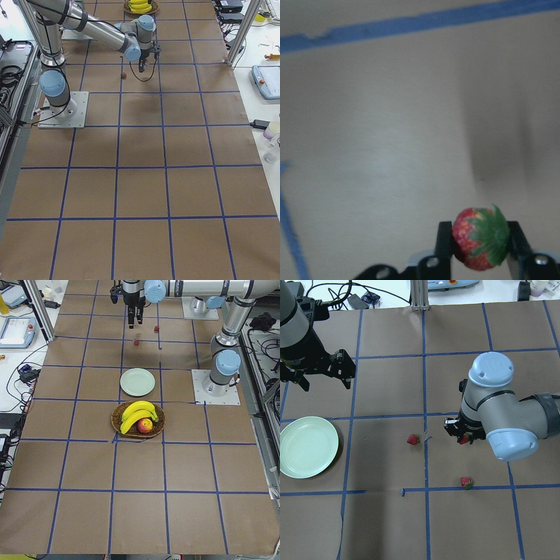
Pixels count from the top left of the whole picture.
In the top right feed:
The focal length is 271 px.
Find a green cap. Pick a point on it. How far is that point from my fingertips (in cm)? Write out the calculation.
Where the fingertips would meet: pixel (478, 238), depth ≈ 16.0 cm
Green cap: pixel (480, 237), depth ≈ 13.7 cm
Forward = object depth - fingertip depth = 13.7 - 16.0 = -2.3 cm
Right of the fingertips ≈ -0.1 cm
Down from the fingertips ≈ -0.9 cm
Distance = √(forward² + right² + down²) = √((-2.3)² + (-0.1)² + (-0.9)²) = 2.5 cm
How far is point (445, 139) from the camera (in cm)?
20.1
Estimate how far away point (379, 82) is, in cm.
19.3
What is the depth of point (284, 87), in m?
0.196
